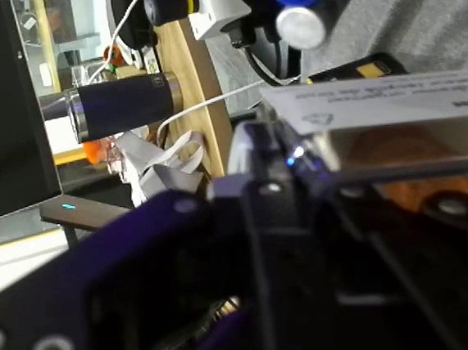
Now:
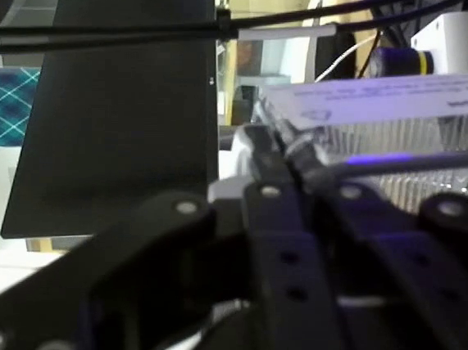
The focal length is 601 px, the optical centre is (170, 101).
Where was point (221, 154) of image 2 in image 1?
[48, 125]
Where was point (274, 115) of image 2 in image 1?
moved
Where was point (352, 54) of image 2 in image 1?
out of view
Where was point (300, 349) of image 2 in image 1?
on the gripper
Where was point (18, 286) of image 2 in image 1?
on the gripper
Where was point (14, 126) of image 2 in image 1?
out of view
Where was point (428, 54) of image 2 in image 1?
out of view
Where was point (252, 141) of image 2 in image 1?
on the gripper
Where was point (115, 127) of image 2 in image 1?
out of view
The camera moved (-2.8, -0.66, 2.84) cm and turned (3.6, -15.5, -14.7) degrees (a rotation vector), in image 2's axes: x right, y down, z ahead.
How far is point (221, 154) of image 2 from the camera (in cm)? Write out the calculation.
Match in image 1: (48, 125)
Lens distortion: small
With the camera's turn undone = (48, 125) rotated by (-3.6, 15.5, 14.7) degrees = (204, 151)
Parallax in x = 204 - 221 = -17 px
Pixels from centre = 204 - 170 = 34 px
Depth = (focal length * move right - pixels from centre * move ahead) / parallax = (601 * (-2.8) - 34 * 2.84) / (-17) = (-1682.8 - 96.56) / (-17) = -1779.36 / (-17) = 104.7 cm
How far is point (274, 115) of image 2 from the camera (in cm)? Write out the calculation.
Match in image 1: it moved, so can't triangulate
Estimated depth: about 16.8 cm
